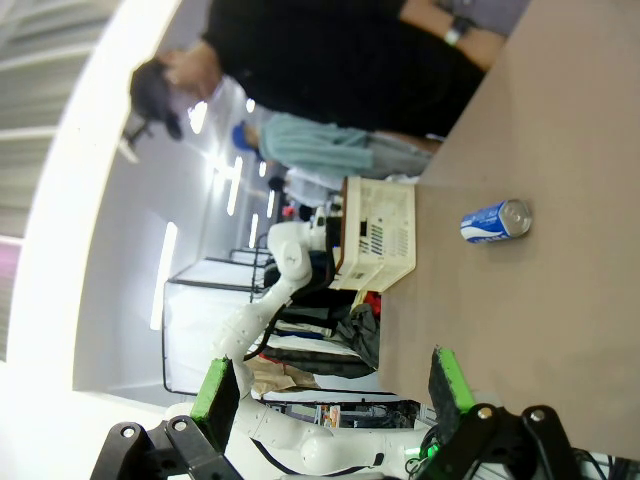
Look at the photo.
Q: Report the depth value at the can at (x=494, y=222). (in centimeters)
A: 47.3
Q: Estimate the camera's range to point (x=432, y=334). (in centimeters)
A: 79.2
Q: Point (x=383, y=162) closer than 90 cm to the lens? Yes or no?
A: No.
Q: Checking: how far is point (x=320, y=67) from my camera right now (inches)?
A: 29.8
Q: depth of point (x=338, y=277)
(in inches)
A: 42.2
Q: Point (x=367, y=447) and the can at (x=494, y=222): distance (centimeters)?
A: 68.9
